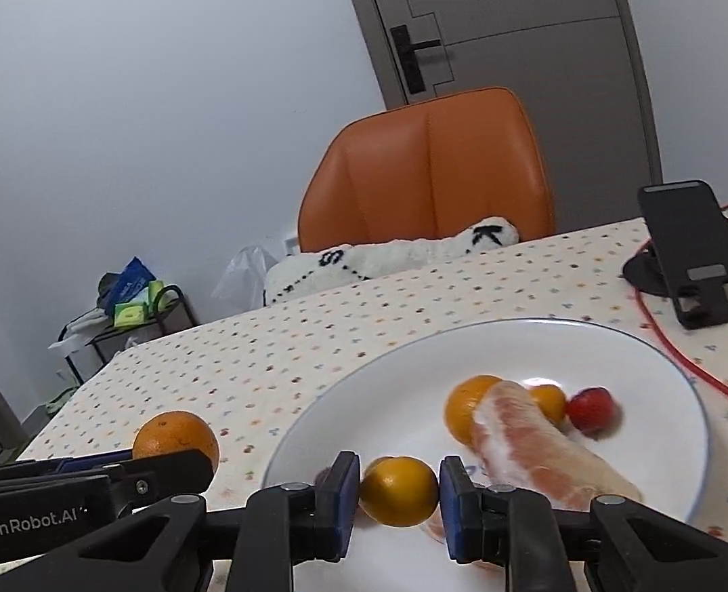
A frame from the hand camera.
What's the distance between the spot at column 119, row 223 and the spot at column 82, row 53?
(A) 2.4 ft (B) 1.2 ft (C) 0.6 ft (D) 0.3 ft
Answer: (A)
Estimate how far from the lens the spot at column 82, row 53 is.
(A) 11.6 ft (B) 5.4 ft
Answer: (B)
What's the depth of the spot at column 198, row 234 in this frame?
(A) 18.3 ft (B) 8.9 ft (C) 12.8 ft (D) 6.2 ft
Answer: (D)
What's the depth of the spot at column 456, row 5 in this frame?
(A) 2.3 ft (B) 1.2 ft (C) 4.7 ft
Answer: (C)
Which is at less depth: the spot at column 68, row 451 or the spot at column 133, row 303?
(A) the spot at column 133, row 303 (B) the spot at column 68, row 451
Answer: (B)
More than 8.9 ft between the camera and the spot at column 119, row 223?
(A) No (B) Yes
Answer: (A)
